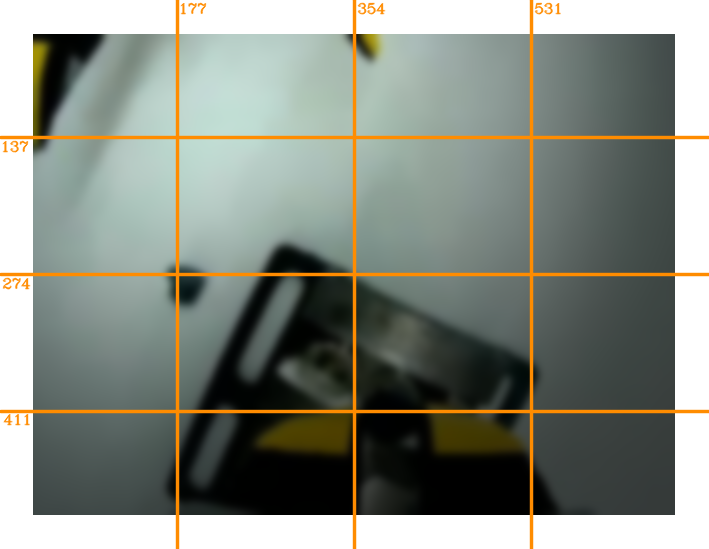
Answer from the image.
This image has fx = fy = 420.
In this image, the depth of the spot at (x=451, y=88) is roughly 20 cm.
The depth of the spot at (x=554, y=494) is 18 cm.
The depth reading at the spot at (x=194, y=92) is 20 cm.
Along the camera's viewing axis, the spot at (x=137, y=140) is 20 cm out.
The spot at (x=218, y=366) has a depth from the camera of 19 cm.
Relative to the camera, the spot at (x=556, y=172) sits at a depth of 19 cm.
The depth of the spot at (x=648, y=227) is 19 cm.
